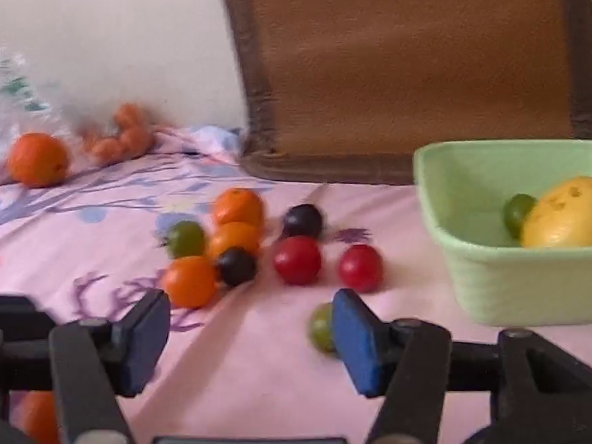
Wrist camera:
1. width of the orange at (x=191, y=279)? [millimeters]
34
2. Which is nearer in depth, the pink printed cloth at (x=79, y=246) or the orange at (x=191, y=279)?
orange
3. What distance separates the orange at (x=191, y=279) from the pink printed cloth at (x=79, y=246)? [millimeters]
143
